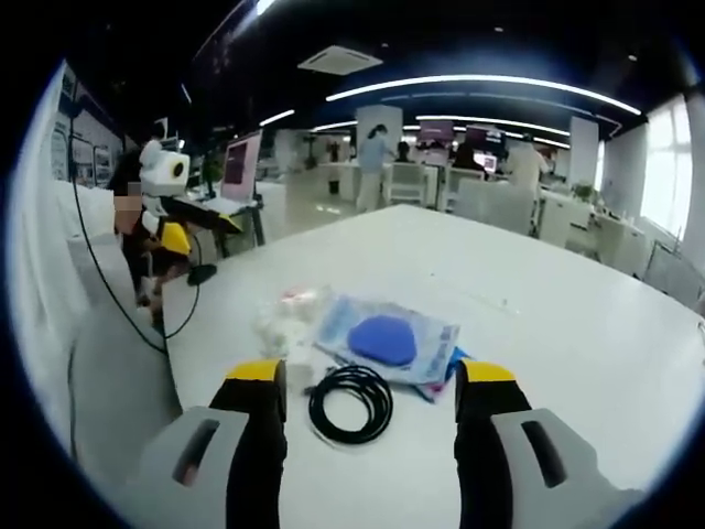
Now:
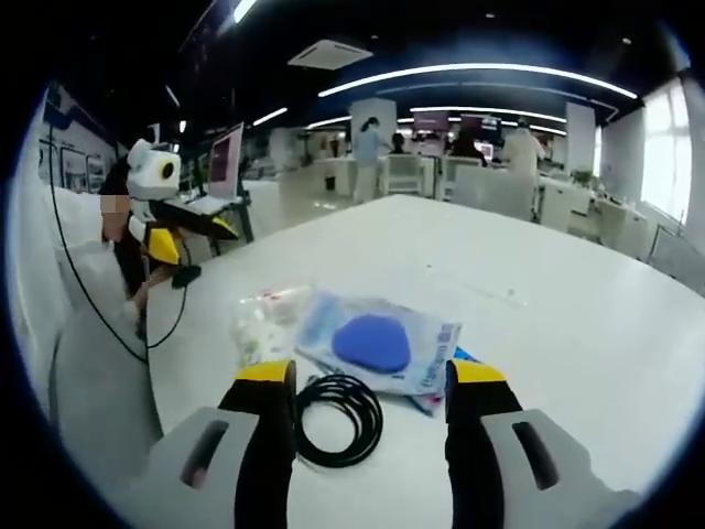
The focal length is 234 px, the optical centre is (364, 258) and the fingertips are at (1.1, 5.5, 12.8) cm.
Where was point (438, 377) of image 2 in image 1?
[439, 370]
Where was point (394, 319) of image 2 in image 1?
[403, 320]
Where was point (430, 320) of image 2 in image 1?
[434, 322]
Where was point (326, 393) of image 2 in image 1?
[344, 382]
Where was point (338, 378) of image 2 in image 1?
[353, 369]
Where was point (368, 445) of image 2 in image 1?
[379, 426]
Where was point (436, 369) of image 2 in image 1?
[438, 363]
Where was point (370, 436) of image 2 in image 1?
[381, 419]
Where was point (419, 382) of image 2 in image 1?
[422, 373]
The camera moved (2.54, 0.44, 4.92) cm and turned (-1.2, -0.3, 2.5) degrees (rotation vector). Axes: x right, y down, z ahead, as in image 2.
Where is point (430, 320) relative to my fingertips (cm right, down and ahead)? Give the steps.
Match in image 1: (434, 322)
Lens distortion: small
With the camera's turn undone = (434, 322) rotated by (1.2, 0.3, -2.5) degrees = (438, 314)
Disparity in x = 438 − 430 = 8 px, too small to triangulate
Depth ≈ 29.1 cm
Right of the camera ≈ 8.6 cm
Down from the camera ≈ 8.2 cm
From the fingertips = (right, down, depth) − fingertips = (8.6, 8.2, 29.1) − (1.1, 5.5, 12.8) = (7.5, 2.7, 16.3) cm
Between the fingers? no
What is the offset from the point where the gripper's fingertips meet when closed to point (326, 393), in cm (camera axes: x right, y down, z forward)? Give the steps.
Match in image 1: (344, 382)
Lens distortion: too large to triangulate
Depth ≈ 24.6 cm
Right of the camera ≈ -4.6 cm
Down from the camera ≈ 16.5 cm
From the fingertips = (right, down, depth) − fingertips = (-4.6, 16.5, 24.6) − (1.1, 5.5, 12.8) = (-5.7, 11.0, 11.8) cm
Between the fingers? no
